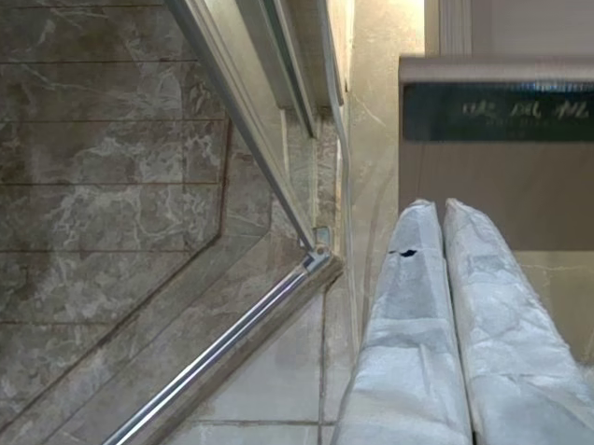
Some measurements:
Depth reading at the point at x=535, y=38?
Estimated at 0.442 m.
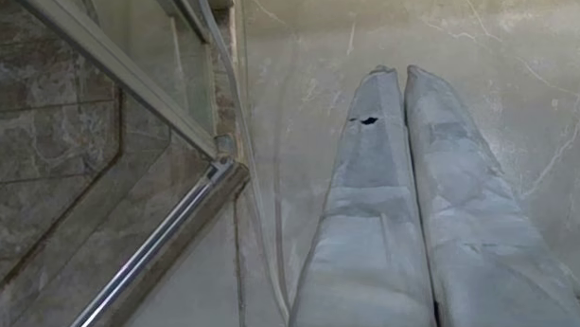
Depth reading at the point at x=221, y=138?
Estimated at 0.652 m.
